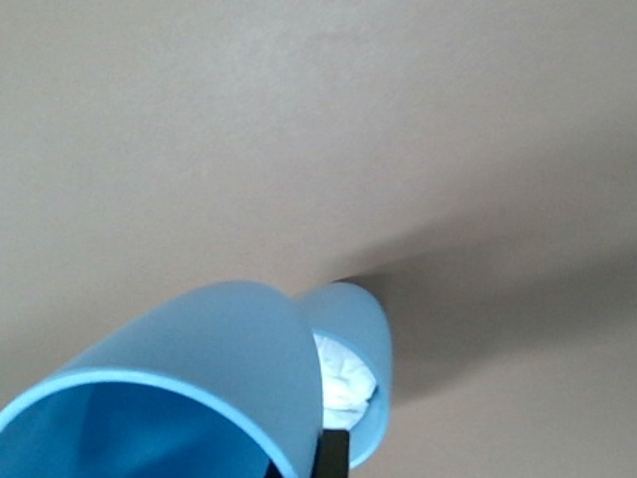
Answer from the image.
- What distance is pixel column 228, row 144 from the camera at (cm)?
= 35.7
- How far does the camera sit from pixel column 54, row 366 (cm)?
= 42.5
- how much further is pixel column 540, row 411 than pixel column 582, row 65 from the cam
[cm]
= 5.1
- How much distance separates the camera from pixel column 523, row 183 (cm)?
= 32.4
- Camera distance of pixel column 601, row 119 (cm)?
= 30.7
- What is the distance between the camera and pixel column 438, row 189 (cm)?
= 33.5
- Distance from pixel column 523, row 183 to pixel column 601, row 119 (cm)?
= 5.3
